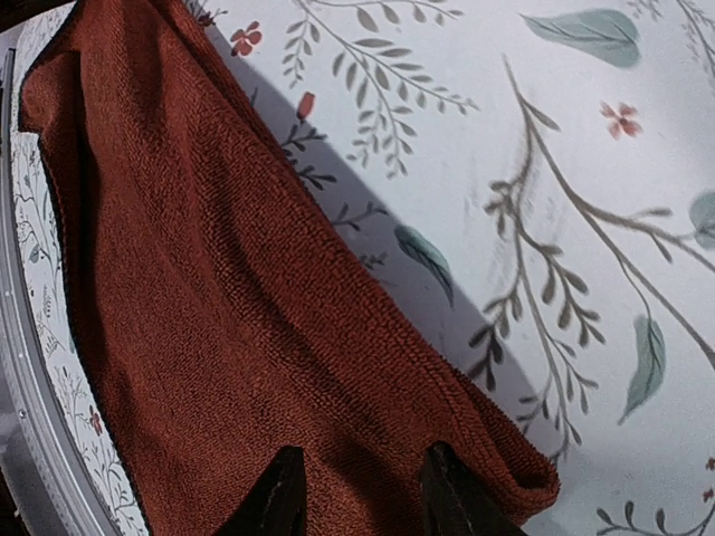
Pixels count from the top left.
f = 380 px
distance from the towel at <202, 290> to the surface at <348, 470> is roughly 2.8 inches
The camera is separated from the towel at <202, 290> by 4.6 inches.
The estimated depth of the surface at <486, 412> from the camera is 3.4 inches.
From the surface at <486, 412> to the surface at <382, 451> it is 1.2 inches.
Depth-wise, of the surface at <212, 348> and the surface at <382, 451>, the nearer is the surface at <382, 451>.
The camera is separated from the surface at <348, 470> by 3.9 inches.
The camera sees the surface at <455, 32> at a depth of 3.7 inches.
